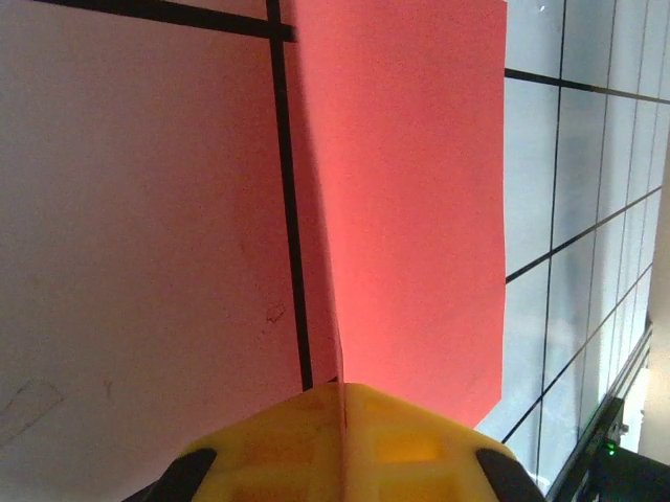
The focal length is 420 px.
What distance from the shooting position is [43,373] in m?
0.074

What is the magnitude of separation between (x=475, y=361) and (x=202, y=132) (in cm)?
16.6

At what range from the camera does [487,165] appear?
18.3 centimetres

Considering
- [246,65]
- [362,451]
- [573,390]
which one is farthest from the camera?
[573,390]

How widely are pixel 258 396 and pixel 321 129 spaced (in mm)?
74

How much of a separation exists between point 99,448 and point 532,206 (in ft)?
0.724

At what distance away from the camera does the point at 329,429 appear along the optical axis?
0.070 m

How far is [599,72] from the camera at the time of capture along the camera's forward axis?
0.280 m

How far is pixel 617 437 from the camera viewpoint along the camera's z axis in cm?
46.4

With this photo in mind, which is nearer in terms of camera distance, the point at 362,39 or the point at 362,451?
the point at 362,451

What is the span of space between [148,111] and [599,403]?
0.491 m

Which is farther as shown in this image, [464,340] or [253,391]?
[464,340]

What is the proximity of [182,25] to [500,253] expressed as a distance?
0.565ft

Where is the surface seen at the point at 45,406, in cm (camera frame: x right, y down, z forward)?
(-5.3, 2.8, 7.5)

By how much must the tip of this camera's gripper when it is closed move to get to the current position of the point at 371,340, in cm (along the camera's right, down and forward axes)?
(1.1, -0.5, 4.7)

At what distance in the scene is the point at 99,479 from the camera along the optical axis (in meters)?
0.083

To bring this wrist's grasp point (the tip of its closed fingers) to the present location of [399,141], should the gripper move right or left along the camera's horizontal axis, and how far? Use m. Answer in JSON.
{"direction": "right", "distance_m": 0.021}

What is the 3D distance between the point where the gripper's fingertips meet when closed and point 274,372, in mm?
25

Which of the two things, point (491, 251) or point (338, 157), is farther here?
point (491, 251)

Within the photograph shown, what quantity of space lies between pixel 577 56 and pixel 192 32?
25.0 cm

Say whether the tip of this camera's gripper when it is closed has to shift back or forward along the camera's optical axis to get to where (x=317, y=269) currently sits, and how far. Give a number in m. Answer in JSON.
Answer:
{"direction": "forward", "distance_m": 0.025}

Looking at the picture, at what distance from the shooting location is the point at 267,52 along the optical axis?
3.86 inches

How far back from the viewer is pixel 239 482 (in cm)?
5.8

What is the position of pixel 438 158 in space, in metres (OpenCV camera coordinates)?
(0.039, -0.036, 0.155)

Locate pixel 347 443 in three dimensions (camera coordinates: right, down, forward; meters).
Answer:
(0.002, 0.030, 0.066)

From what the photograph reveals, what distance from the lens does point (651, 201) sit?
0.484 metres

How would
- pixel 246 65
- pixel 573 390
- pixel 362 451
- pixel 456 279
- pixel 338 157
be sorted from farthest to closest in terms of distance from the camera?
pixel 573 390 → pixel 456 279 → pixel 338 157 → pixel 246 65 → pixel 362 451
